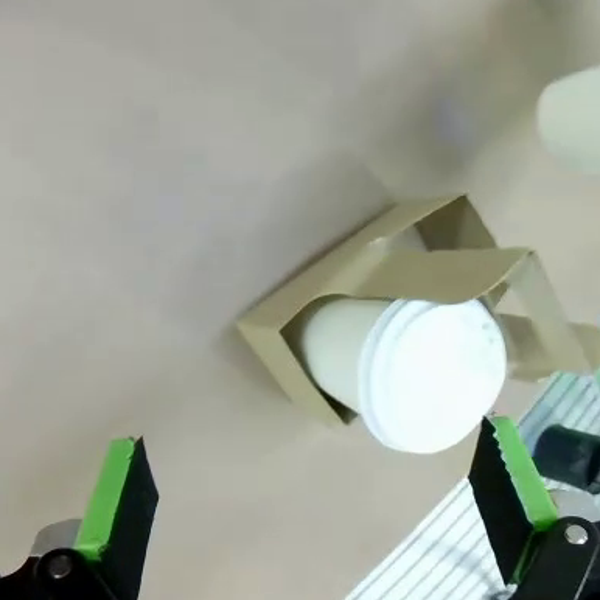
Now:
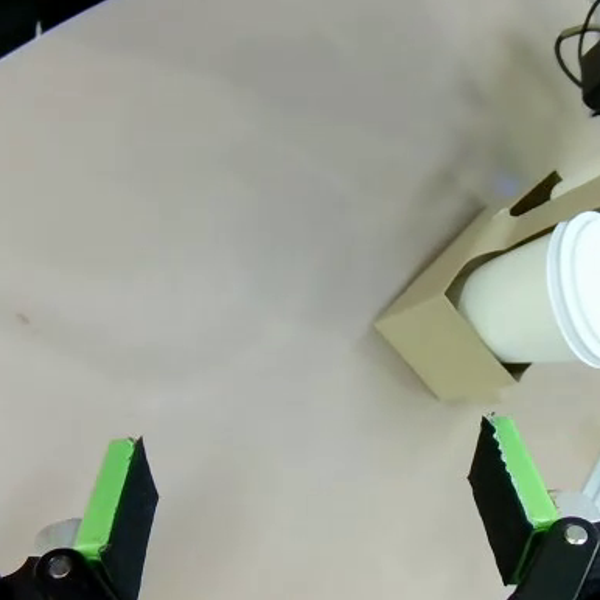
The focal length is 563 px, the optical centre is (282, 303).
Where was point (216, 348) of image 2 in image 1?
[69, 335]
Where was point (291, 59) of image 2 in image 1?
[209, 17]
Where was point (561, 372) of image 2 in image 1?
hidden
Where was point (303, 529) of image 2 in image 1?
hidden
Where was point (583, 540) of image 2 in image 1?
on the gripper
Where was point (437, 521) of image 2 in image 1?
[271, 519]
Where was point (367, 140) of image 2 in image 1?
[276, 118]
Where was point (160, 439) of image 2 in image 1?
[10, 414]
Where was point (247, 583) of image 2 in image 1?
hidden
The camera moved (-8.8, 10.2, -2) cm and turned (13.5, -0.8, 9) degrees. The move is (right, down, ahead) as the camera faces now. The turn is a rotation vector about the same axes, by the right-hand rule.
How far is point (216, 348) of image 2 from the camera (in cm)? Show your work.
In image 1: (69, 335)
Lens distortion: too large to triangulate
Depth ≈ 38.2 cm
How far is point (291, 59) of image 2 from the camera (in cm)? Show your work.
In image 1: (209, 17)
Lens distortion: too large to triangulate
Depth ≈ 47.2 cm
